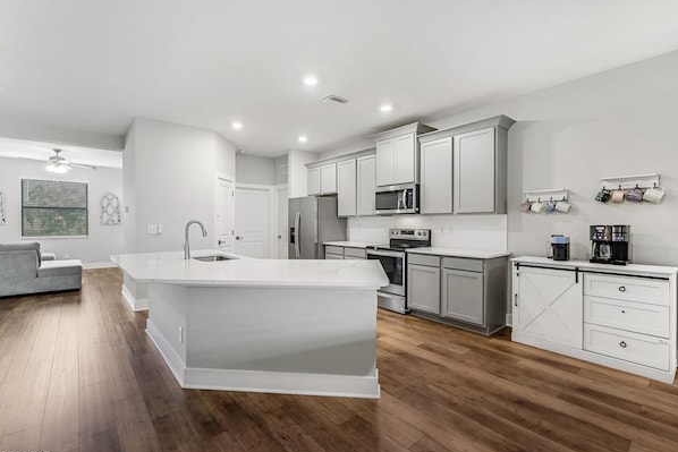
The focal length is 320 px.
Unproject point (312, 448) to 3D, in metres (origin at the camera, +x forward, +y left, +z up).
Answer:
(1.72, 0.14, -1.20)

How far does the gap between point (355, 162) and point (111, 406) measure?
4.30 meters

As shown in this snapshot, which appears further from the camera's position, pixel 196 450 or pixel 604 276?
pixel 604 276

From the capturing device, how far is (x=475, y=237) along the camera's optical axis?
403 cm

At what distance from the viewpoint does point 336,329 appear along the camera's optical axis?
2.24 metres

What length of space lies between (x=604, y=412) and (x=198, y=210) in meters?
5.04

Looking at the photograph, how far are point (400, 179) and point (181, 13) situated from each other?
312cm

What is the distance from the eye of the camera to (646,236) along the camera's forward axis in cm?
288

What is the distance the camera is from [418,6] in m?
2.13

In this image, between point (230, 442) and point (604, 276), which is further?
point (604, 276)

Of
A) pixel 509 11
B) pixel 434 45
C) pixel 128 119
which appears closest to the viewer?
pixel 509 11

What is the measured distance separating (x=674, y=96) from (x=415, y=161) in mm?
2404

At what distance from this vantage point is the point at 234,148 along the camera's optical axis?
583 centimetres

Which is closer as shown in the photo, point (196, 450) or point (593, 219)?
point (196, 450)

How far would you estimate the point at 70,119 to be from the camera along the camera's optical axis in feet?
14.3

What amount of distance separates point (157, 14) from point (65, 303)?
4.66m

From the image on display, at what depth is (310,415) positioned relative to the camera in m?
2.00

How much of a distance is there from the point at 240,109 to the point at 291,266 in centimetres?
251

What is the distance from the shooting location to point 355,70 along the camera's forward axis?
3.01 metres

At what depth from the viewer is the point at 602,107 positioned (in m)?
3.12

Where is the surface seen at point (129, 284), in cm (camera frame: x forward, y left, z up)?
(484, 320, -90)

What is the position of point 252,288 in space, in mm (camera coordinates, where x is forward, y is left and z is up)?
(2254, 616, -443)

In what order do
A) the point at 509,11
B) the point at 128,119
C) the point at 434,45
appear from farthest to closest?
the point at 128,119 → the point at 434,45 → the point at 509,11
